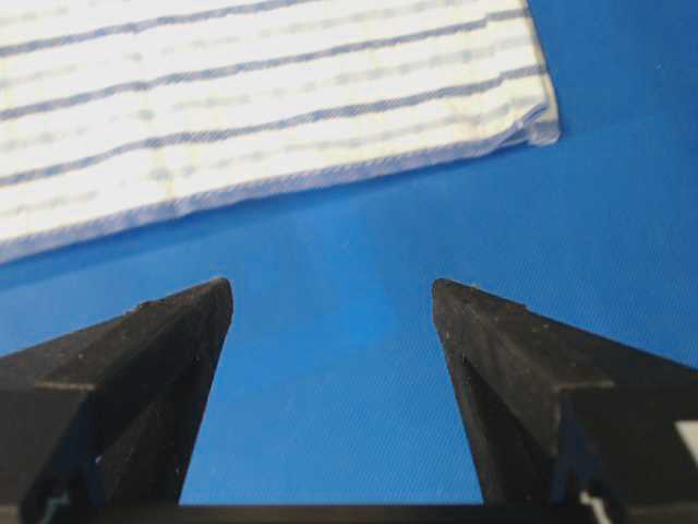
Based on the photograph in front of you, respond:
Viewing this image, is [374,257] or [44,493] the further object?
[374,257]

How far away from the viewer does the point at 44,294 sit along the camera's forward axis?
0.28m

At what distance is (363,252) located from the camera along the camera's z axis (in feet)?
0.92

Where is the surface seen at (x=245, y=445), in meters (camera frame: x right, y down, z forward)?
(-0.037, 0.065, 0.263)

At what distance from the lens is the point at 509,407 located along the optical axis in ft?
0.34

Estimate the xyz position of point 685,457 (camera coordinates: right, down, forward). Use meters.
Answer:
(0.037, 0.020, 0.077)

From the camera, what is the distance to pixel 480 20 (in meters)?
0.30

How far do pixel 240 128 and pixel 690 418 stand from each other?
23.8 centimetres

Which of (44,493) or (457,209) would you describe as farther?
(457,209)

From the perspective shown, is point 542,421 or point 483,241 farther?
point 483,241

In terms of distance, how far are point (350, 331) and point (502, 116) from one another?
10.9cm

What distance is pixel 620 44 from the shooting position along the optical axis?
12.03 inches

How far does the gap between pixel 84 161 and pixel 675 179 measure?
23.9 centimetres

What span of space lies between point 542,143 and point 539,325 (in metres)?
0.20

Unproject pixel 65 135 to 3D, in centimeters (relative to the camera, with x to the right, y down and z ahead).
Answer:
(-11.1, -5.4, 28.1)

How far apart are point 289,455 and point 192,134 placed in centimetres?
13.3

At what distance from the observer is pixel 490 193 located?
288 mm

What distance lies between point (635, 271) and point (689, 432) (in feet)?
0.72

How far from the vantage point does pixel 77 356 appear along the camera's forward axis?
10.1cm

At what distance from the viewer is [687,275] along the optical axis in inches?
11.15

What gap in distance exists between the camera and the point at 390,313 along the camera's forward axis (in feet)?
0.91
